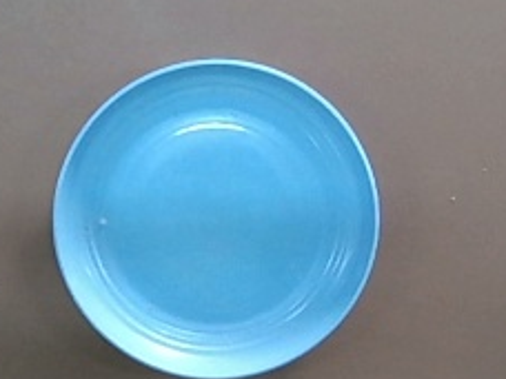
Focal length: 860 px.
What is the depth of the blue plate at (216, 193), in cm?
52.6
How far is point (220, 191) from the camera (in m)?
0.54
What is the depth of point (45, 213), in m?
0.54
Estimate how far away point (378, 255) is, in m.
0.56
